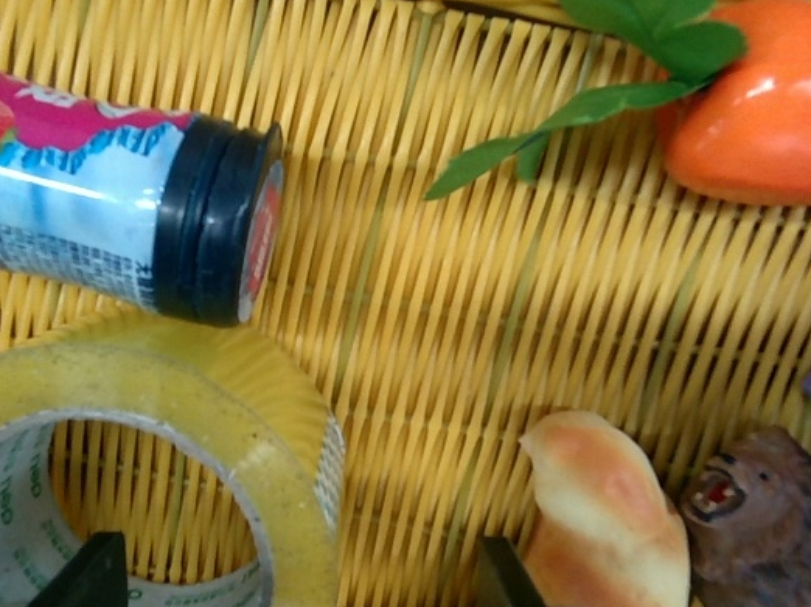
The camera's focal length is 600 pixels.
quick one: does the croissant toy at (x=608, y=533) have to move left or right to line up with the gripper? Left.
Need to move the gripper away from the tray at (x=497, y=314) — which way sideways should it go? Left.
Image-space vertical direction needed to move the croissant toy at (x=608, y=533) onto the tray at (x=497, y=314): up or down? Up.
